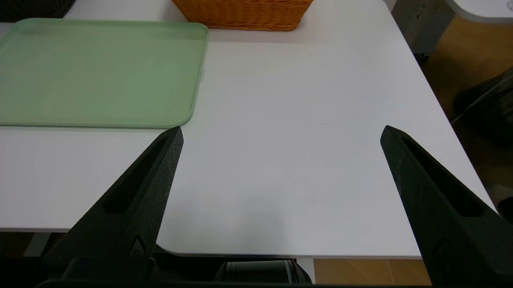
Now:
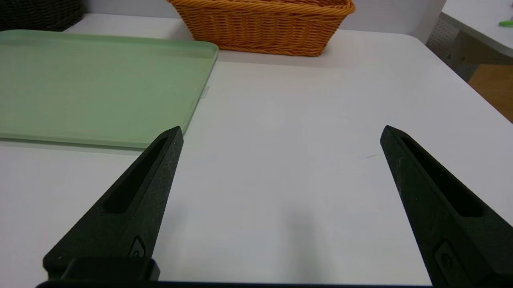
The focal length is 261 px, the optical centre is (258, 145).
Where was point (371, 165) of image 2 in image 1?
[323, 131]
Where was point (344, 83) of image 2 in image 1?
[312, 59]
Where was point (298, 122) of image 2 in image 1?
[274, 99]
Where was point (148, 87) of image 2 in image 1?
[157, 74]
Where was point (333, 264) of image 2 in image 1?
[292, 195]
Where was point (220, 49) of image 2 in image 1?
[209, 28]
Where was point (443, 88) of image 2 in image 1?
[392, 59]
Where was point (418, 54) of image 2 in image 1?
[380, 22]
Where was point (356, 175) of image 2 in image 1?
[312, 139]
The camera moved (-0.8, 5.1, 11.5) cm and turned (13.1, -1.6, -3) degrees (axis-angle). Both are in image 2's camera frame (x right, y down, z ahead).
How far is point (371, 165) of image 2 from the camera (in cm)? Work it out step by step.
Same point in image 1: (323, 131)
Lens distortion: small
With the camera's turn undone = (323, 131) rotated by (-13.1, 1.6, 3) degrees = (331, 195)
Shift in x = 331 − 371 = -40 px
Pixels from centre = 331 − 258 = 73 px
Depth = (focal length × move right − pixels from centre × move ahead) ÷ shift = (261 × (-0.8) − 73 × 11.5) ÷ (-40) = (-208.8 − 839.5) ÷ (-40) = -1048.3 ÷ (-40) = 26.2 cm
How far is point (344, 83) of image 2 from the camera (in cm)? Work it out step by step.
Same point in image 1: (312, 59)
Lens distortion: small
With the camera's turn undone = (312, 59) rotated by (-13.1, 1.6, 3) degrees = (320, 124)
Shift in y = 124 − 83 = 41 px
Pixels from centre = 124 − 145 = -21 px
Depth = (focal length × move down − pixels from centre × move ahead) ÷ shift = (261 × 5.1 − (-21) × 11.5) ÷ 41 = (1331.1 − (-241.5)) ÷ 41 = 1572.6 ÷ 41 = 38.4 cm
